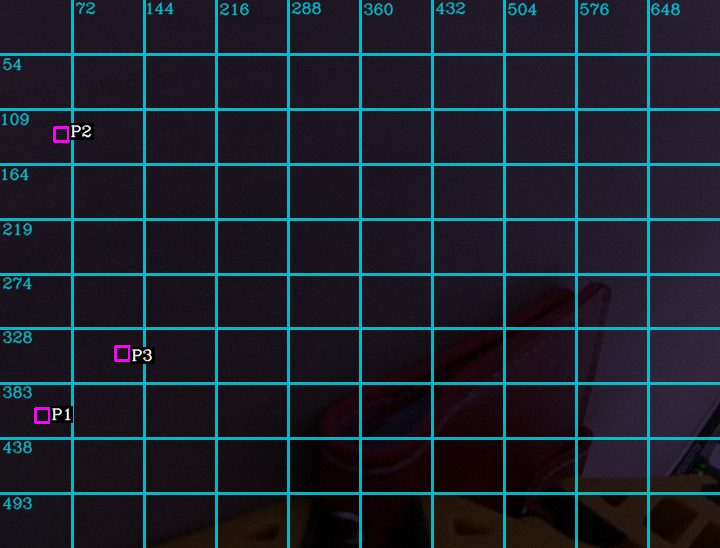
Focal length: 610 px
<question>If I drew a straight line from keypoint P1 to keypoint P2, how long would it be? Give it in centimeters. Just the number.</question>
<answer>2.9</answer>
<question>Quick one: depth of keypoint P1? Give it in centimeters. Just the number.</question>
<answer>5.7</answer>
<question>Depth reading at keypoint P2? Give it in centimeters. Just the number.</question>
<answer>4.9</answer>
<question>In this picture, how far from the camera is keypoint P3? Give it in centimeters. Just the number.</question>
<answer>6.2</answer>
